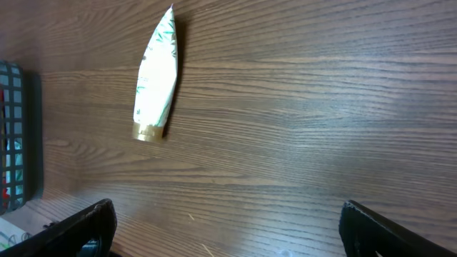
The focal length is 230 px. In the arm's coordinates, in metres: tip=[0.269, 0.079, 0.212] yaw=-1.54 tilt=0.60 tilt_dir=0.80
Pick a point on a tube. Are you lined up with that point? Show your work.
Tube: at (158, 72)
Where the gripper would land, going straight down: (302, 154)
Gap right in the picture ≈ -0.210 m
Gap up in the picture ≈ 0.118 m
Picture right, in the arm's axes = (cos(yaw), sin(yaw)) = (cos(-1.54), sin(-1.54)) = (0.031, -1.000)
Picture up, in the arm's axes = (-sin(yaw), cos(yaw)) = (1.000, 0.031)
Move = gap right × picture right + gap up × picture up = -0.210 × (0.031, -1.000) + 0.118 × (1.000, 0.031) = (0.111, 0.214) m
Goal = tip + move = (0.269, 0.079) + (0.111, 0.214) = (0.380, 0.293) m
Distance to move = √(0.111² + 0.214²) = 0.241 m
Lined up (within 0.02 m)? 0.241 ≥ 0.02, so no
